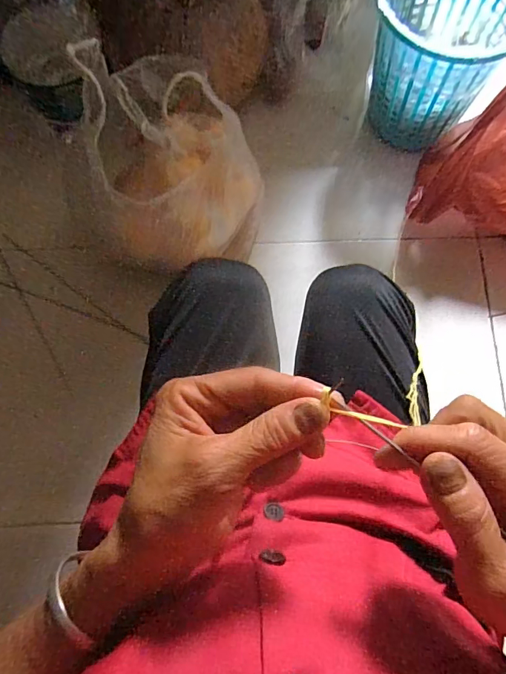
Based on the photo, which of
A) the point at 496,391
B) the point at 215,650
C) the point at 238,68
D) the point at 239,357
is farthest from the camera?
the point at 238,68

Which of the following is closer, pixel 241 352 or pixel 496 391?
pixel 241 352

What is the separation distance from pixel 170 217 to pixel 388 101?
1.609 feet

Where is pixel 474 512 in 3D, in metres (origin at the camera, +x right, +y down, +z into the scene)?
(0.094, 0.075, 0.175)

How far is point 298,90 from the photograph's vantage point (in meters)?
0.957

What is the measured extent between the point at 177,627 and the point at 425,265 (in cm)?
77.9

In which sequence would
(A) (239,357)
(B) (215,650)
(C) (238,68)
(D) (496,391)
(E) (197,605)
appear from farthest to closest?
(C) (238,68) → (D) (496,391) → (A) (239,357) → (E) (197,605) → (B) (215,650)

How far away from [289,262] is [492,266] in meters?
0.387

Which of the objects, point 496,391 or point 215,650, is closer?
point 215,650

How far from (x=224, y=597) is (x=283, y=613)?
0.034 m

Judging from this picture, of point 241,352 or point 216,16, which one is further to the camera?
point 216,16

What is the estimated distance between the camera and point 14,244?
96.7cm

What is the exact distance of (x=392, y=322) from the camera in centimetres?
47.7

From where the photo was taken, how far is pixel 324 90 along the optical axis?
3.150ft

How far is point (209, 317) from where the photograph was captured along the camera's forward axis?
18.31 inches

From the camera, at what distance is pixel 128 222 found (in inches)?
28.20

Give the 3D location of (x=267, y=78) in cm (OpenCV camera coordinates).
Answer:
(3.4, -50.0, 93.1)

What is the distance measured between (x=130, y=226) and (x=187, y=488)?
59.7 cm

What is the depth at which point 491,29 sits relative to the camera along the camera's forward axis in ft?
2.711

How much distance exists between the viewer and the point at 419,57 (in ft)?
2.434

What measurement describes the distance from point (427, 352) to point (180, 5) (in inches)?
29.66

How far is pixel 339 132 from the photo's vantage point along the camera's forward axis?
980 millimetres

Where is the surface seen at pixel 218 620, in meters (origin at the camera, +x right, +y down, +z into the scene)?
(-0.018, 0.149, 0.221)
